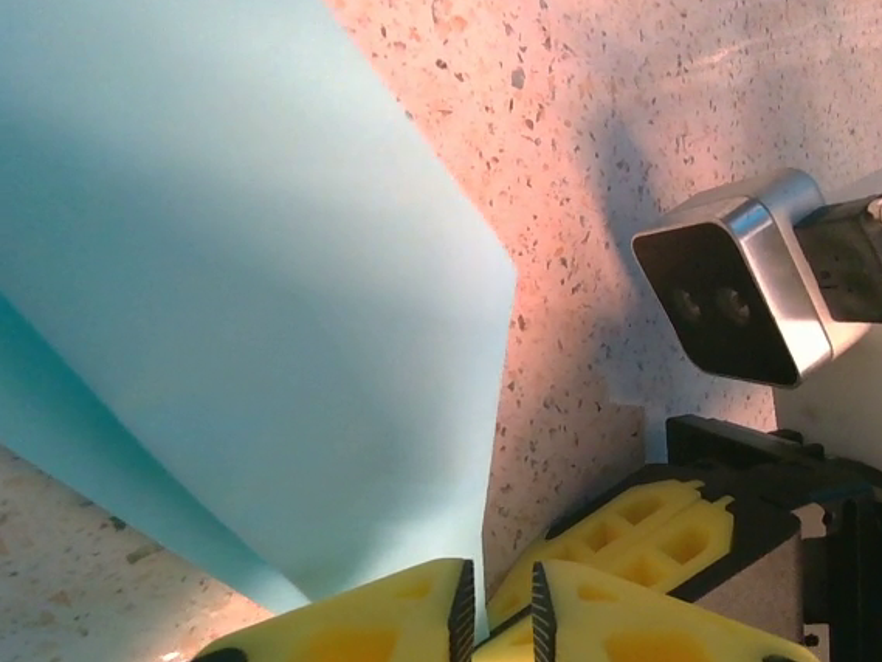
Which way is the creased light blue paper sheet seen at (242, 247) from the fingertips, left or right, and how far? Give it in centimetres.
4.0 centimetres to the left
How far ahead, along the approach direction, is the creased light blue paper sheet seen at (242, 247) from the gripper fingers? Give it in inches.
roughly 0.8 inches
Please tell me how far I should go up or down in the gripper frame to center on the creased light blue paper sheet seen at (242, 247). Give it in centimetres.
4.8 centimetres up
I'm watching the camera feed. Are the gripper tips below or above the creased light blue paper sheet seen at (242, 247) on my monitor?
below
